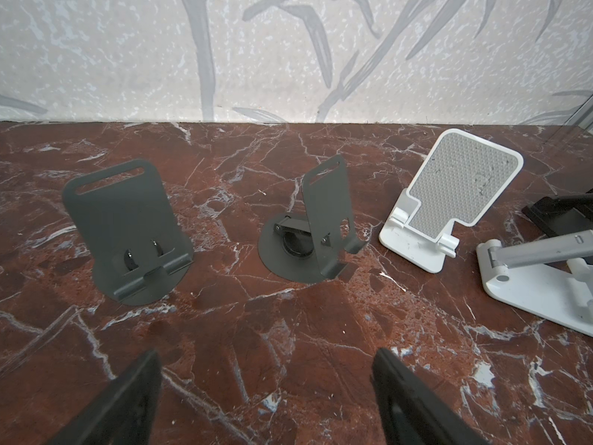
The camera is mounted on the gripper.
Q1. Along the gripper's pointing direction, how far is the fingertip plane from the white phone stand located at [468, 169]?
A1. Approximately 15.6 centimeters.

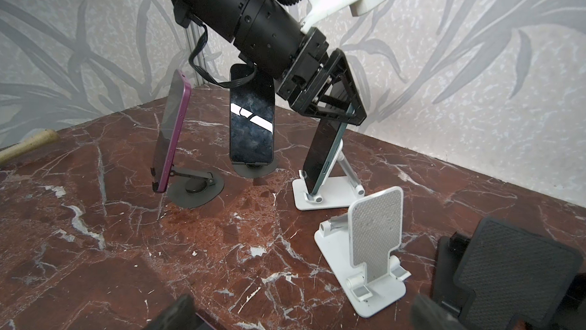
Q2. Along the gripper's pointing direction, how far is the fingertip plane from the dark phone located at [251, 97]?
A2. Approximately 30.3 centimeters.

